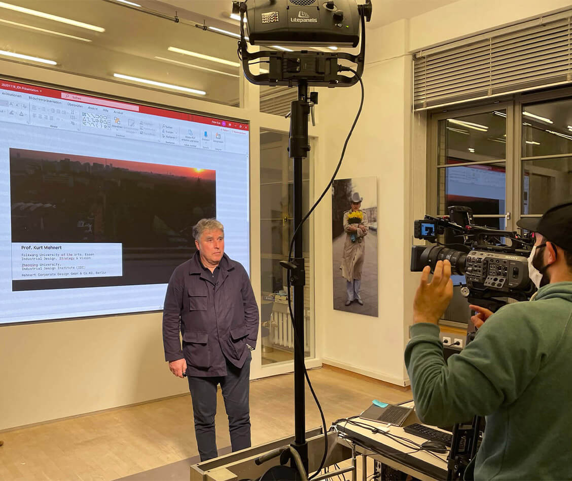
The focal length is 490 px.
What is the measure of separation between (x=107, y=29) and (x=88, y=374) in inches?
105

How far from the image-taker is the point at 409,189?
4.46 m

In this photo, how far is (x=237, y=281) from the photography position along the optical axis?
9.32 ft

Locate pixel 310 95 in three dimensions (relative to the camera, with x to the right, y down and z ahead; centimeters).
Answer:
(7, -40, 137)

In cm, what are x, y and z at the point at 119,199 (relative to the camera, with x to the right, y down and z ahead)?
(-129, -32, 382)

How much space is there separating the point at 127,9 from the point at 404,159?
2.63m

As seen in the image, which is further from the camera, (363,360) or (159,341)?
(363,360)

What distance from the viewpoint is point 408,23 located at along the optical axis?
438 cm

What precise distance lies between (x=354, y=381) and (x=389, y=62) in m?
2.99

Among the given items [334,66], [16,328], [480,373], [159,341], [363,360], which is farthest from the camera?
[363,360]

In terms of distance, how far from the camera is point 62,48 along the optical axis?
3.63 meters

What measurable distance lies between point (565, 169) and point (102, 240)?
356cm

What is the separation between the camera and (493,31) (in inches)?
153

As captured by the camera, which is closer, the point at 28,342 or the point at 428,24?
the point at 28,342

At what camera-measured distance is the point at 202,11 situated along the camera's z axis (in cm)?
417

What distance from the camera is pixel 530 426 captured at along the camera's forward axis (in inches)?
38.0

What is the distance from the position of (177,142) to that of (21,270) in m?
1.56

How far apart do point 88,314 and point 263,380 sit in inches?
69.0

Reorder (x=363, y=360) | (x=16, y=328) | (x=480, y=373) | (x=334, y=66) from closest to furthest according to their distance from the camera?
(x=480, y=373) < (x=334, y=66) < (x=16, y=328) < (x=363, y=360)

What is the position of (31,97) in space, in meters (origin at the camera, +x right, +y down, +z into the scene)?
(-1.79, -1.00, 3.46)

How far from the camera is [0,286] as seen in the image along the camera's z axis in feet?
10.9

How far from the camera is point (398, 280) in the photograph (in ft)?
14.6

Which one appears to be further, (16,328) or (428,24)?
(428,24)
